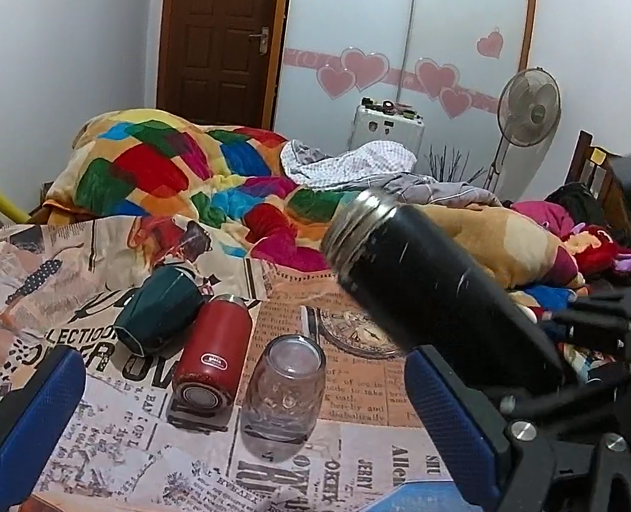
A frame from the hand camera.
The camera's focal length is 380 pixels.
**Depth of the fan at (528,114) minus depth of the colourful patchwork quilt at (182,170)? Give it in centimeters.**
77.1

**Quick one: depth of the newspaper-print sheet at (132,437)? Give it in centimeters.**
28.8

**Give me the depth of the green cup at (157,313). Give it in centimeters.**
35.7

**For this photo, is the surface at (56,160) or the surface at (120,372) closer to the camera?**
surface at (120,372)

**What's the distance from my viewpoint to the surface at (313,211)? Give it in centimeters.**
90.0

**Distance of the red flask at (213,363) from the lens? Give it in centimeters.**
31.7

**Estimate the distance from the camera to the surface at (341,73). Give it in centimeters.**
201.0

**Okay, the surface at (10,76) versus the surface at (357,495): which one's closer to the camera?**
surface at (357,495)

